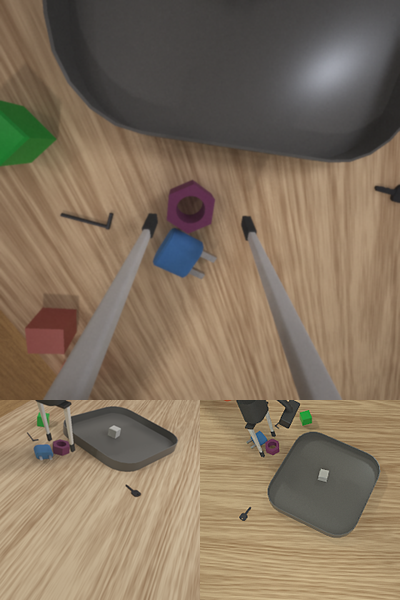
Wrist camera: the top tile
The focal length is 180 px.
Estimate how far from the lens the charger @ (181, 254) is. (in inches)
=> The camera sees the charger @ (181, 254) at a depth of 6.3 in.
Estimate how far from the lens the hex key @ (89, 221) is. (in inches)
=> The camera sees the hex key @ (89, 221) at a depth of 6.4 in.
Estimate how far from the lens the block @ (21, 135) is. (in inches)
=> The camera sees the block @ (21, 135) at a depth of 4.5 in.
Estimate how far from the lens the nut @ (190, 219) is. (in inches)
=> The camera sees the nut @ (190, 219) at a depth of 6.3 in.
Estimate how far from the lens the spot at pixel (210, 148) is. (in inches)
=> The camera sees the spot at pixel (210, 148) at a depth of 6.2 in.
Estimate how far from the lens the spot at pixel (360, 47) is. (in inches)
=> The camera sees the spot at pixel (360, 47) at a depth of 5.6 in.
